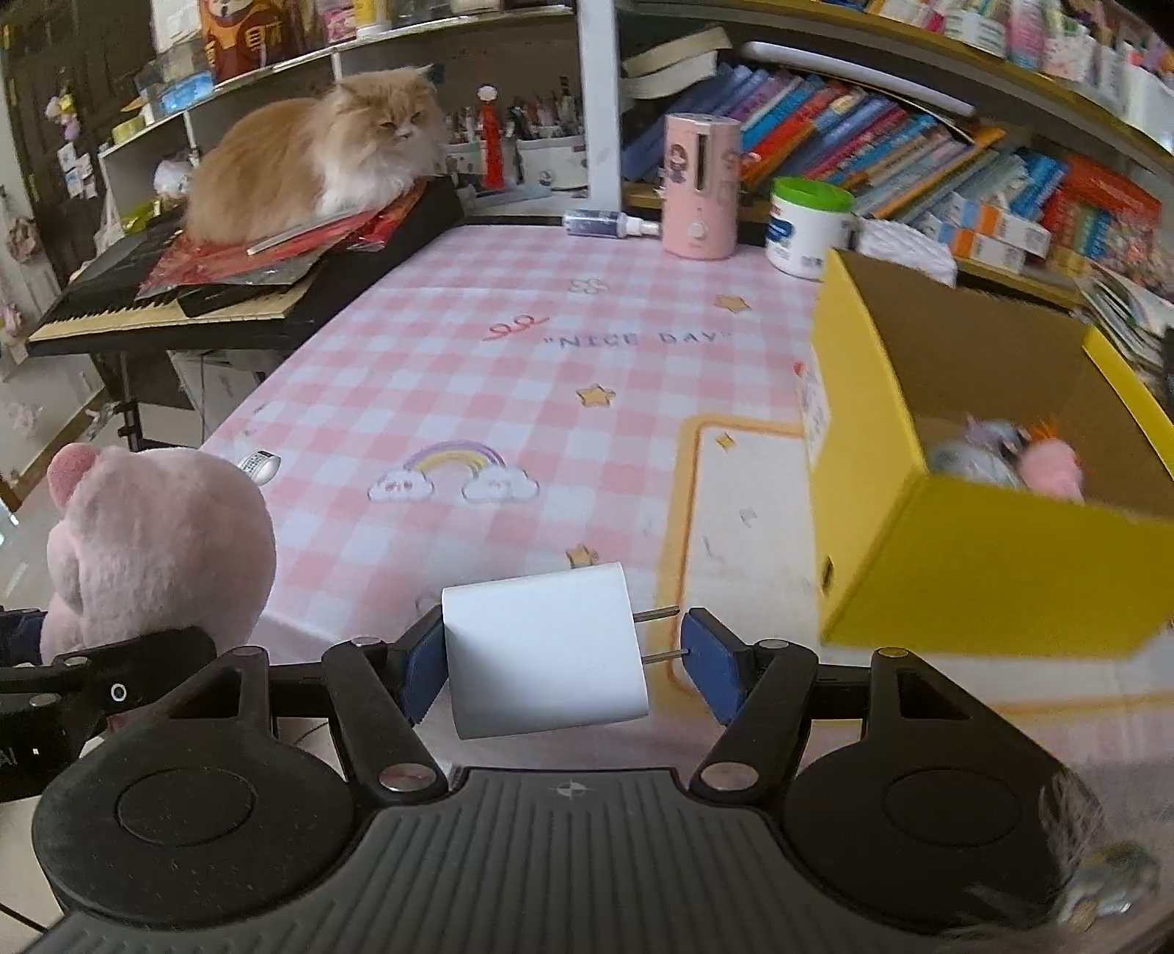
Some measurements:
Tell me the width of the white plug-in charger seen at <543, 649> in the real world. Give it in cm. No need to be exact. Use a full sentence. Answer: In reality, the white plug-in charger seen at <543, 649> is 5 centimetres wide.
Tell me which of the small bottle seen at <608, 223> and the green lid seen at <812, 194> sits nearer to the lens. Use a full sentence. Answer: Of the small bottle seen at <608, 223> and the green lid seen at <812, 194>, the shallower in depth is the green lid.
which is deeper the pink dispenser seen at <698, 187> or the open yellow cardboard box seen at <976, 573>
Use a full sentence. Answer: Of the pink dispenser seen at <698, 187> and the open yellow cardboard box seen at <976, 573>, the more distant from the viewpoint is the pink dispenser.
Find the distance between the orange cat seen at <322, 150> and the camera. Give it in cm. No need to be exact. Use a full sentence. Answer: The estimated depth of the orange cat seen at <322, 150> from the camera is 53 centimetres.
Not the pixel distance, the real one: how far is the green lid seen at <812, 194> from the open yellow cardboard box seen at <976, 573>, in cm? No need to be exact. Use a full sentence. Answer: A straight line from the green lid seen at <812, 194> to the open yellow cardboard box seen at <976, 573> would be 46 centimetres long.
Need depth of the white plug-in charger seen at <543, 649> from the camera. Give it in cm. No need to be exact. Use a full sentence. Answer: From the viewpoint of this photo, the white plug-in charger seen at <543, 649> is 12 centimetres away.
